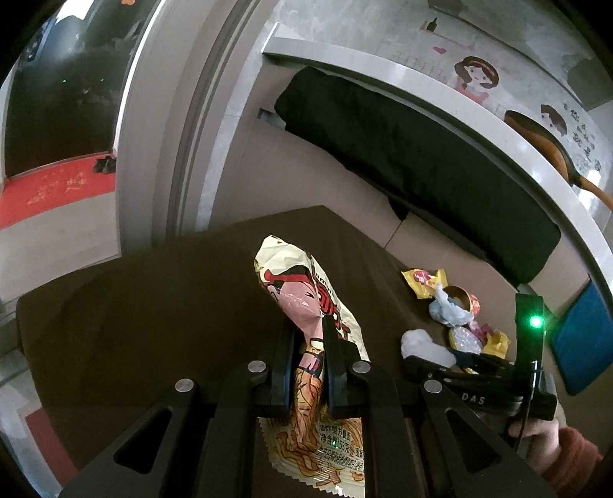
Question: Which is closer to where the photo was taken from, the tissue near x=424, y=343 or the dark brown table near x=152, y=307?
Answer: Looking at the tissue near x=424, y=343 and the dark brown table near x=152, y=307, the camera sits closer to the dark brown table.

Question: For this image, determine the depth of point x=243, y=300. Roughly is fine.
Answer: Along the camera's viewing axis, point x=243, y=300 is 0.20 meters out.

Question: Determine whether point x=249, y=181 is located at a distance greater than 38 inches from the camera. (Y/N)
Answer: N

